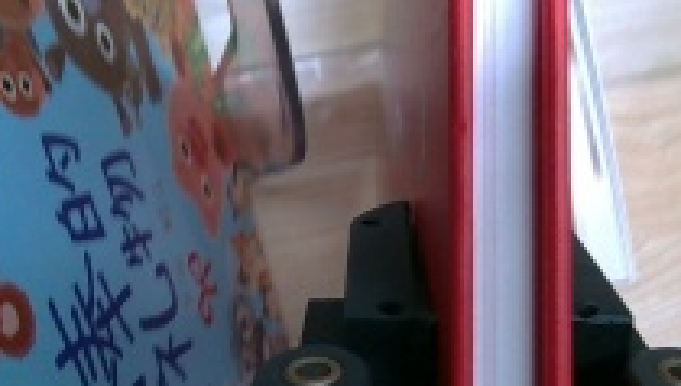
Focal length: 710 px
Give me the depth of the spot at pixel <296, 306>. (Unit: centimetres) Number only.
31.2
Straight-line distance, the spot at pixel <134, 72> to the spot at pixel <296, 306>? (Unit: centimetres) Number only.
14.0
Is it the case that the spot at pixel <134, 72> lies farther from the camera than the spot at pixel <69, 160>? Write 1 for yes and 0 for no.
1
